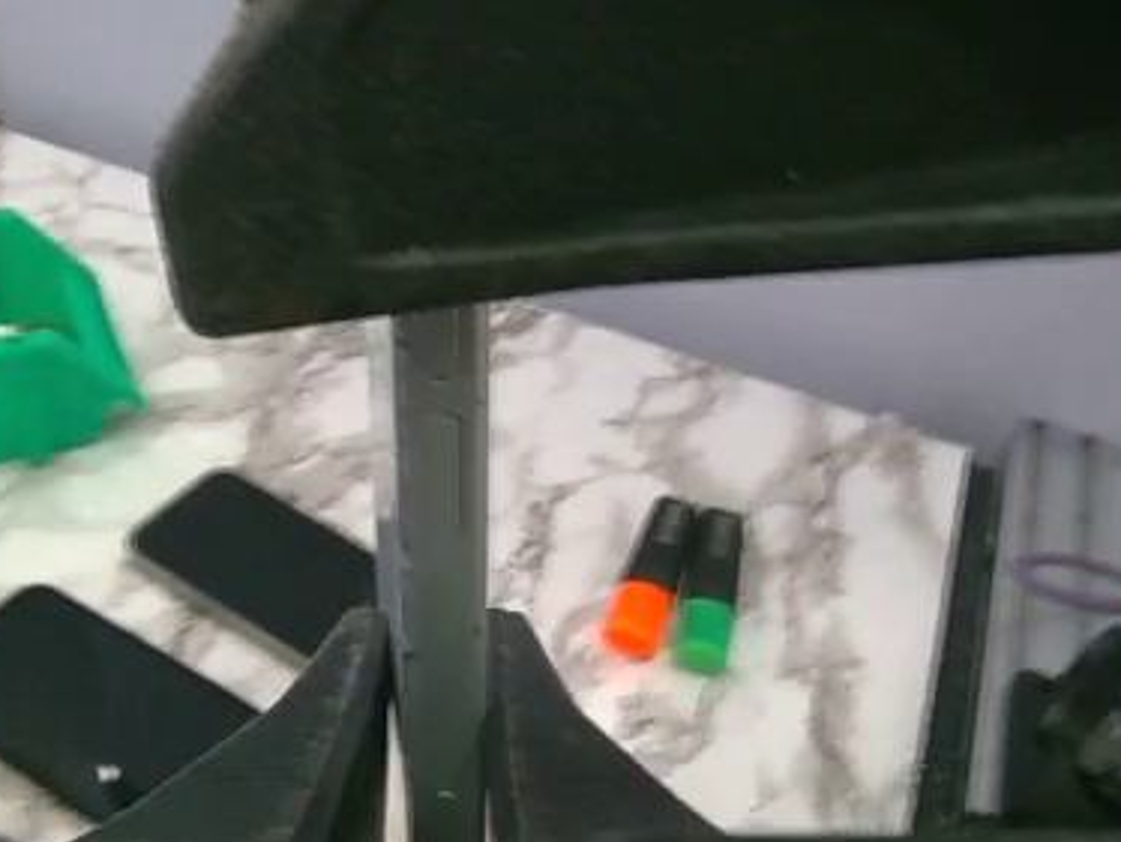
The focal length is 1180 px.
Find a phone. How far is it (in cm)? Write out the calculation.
Pixel: (55, 687)
Edge pixels: (34, 781), (126, 630)
Apparent size = sqrt((126 - 34)**2 + (781 - 630)**2) = 177 px
True size ~ 7.6 cm
Depth = focal length * true size / apparent size = 1180 * 7.6 / 177 = 50.7 cm
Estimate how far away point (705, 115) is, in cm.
7.6
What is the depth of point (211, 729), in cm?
48.2
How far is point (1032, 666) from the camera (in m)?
0.58
